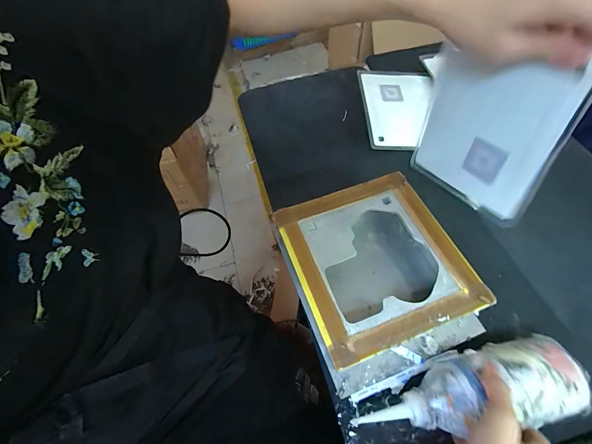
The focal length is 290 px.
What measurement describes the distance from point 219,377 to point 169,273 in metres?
0.181

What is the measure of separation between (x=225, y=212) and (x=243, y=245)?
18.5 cm

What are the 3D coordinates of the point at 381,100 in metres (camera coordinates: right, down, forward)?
(0.156, -0.221, 0.527)

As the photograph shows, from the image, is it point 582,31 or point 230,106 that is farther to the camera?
point 230,106

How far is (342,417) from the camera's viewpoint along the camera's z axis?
1.068ft

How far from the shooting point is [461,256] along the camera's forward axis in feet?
1.172

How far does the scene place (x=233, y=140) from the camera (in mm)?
1541

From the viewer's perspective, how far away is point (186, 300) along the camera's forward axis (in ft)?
1.474

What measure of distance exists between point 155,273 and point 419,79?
58.0 centimetres

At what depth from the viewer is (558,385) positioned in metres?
0.272

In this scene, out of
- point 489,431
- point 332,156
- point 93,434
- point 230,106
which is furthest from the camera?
point 230,106

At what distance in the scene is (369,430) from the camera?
316 mm

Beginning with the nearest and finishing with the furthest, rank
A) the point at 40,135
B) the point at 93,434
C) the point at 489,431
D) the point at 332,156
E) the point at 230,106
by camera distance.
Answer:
the point at 40,135 < the point at 489,431 < the point at 93,434 < the point at 332,156 < the point at 230,106

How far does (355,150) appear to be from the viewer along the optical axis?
21.26 inches

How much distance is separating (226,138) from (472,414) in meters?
1.522

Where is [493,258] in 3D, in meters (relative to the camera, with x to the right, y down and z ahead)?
(0.282, 0.052, 0.413)

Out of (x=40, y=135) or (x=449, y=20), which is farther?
(x=449, y=20)

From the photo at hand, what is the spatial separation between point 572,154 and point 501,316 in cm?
33.6

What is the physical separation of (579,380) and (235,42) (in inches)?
81.15

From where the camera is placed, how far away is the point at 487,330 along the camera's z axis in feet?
1.198

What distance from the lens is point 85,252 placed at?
0.277 meters

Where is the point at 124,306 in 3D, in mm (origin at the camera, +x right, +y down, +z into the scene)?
(-242, 120, 409)
